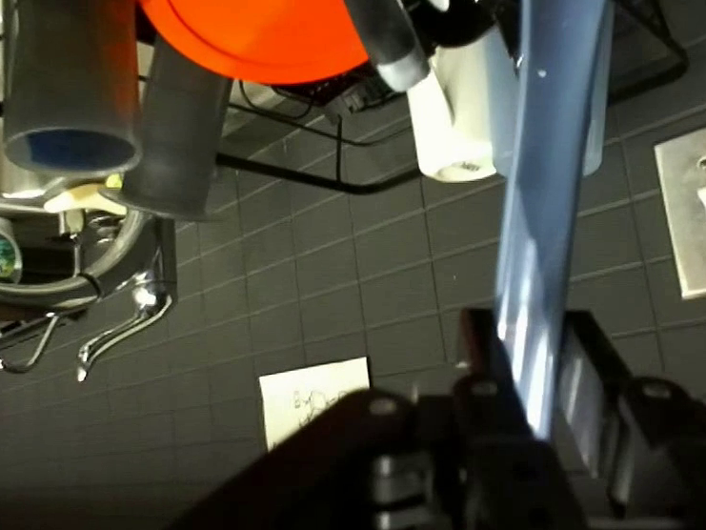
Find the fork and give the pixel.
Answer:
[547, 137]

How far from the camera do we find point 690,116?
0.460m

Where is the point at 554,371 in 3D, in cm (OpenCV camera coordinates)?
(4.6, 2.4, 15.7)

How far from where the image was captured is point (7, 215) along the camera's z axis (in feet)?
3.180

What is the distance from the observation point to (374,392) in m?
0.120

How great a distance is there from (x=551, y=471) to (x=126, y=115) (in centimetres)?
31.0

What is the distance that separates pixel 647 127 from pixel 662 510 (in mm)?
438

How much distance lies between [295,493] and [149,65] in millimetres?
409

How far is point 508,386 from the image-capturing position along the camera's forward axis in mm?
124

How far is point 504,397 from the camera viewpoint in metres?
0.121

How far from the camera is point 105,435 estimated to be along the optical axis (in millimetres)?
1087

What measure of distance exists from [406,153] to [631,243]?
23.8cm

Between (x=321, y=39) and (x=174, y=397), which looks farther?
(x=174, y=397)

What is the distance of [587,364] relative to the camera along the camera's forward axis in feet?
0.450

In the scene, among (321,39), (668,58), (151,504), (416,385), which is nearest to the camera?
(321,39)

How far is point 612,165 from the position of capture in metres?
0.499

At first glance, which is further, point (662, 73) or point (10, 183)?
point (10, 183)

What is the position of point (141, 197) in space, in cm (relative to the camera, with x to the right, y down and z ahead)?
(-12.9, -4.1, 44.4)
